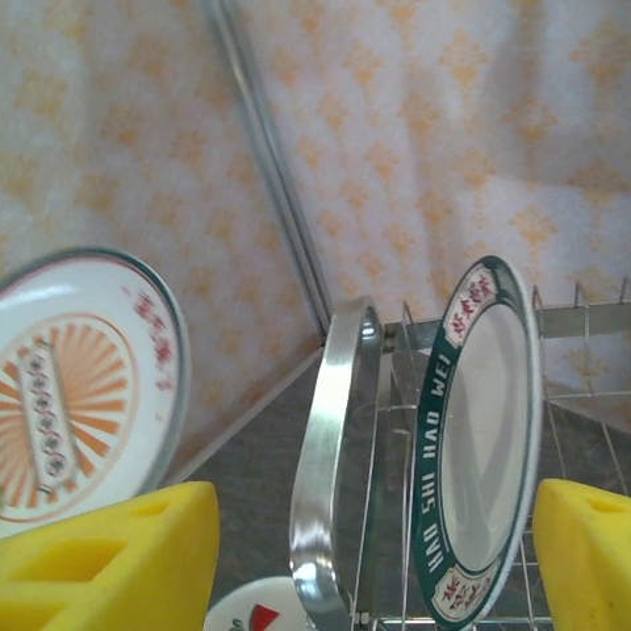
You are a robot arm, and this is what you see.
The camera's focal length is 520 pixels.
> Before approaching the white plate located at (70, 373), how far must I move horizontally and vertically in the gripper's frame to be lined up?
Move the gripper 17.1 centimeters left and 8.4 centimeters down.
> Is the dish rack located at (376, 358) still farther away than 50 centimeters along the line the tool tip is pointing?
No
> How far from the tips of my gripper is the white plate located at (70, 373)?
It measures 25.7 centimeters.
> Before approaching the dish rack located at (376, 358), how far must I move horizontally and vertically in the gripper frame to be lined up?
The alignment correction needed for the dish rack located at (376, 358) in the gripper frame is 0.1 centimeters right and 11.4 centimeters down.
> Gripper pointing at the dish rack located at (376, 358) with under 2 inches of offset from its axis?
No
